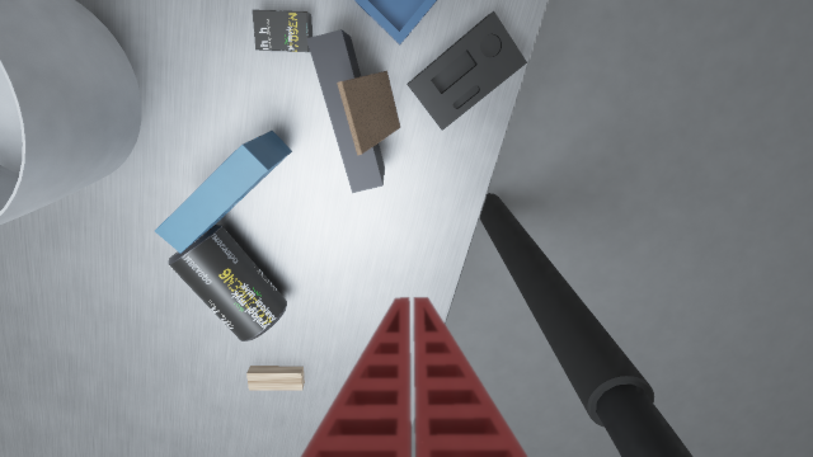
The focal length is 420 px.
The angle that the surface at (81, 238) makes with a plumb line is 90°.
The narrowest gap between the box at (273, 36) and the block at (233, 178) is 77 millimeters.
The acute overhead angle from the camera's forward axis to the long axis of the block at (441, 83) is 54°.
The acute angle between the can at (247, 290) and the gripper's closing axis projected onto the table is 58°.
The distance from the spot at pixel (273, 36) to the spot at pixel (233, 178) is 141 millimeters.
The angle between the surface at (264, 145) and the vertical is 0°.
